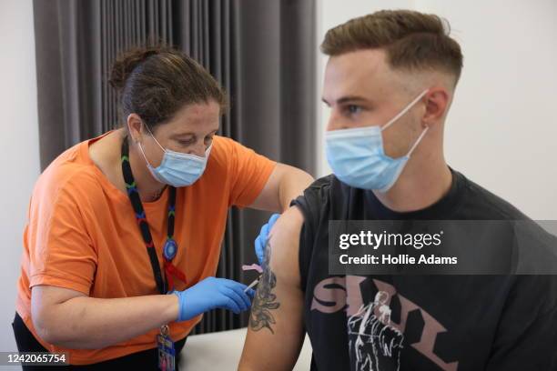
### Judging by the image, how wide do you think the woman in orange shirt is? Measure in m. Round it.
approximately 0.5 m

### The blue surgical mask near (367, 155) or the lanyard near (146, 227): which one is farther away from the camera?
the lanyard

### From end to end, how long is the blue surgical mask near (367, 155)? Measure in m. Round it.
approximately 0.2 m

